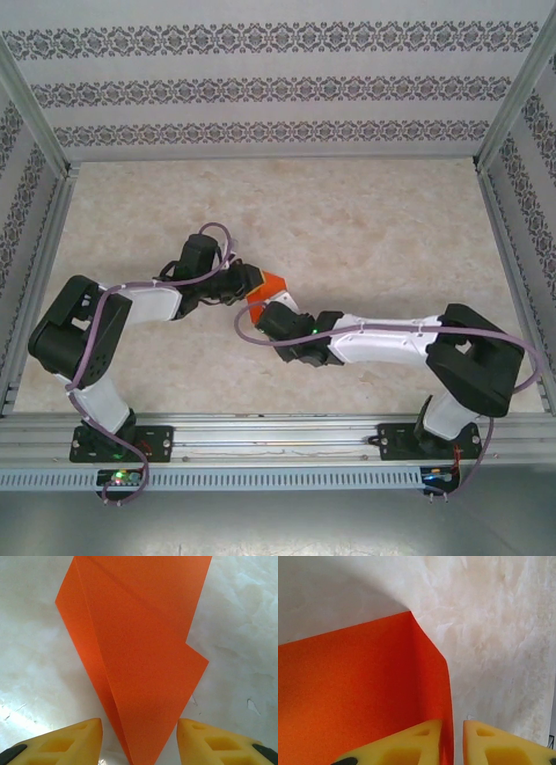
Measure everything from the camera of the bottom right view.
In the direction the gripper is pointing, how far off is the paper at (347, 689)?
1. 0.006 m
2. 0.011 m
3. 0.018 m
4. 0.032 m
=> 4
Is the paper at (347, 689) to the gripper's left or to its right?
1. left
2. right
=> 1
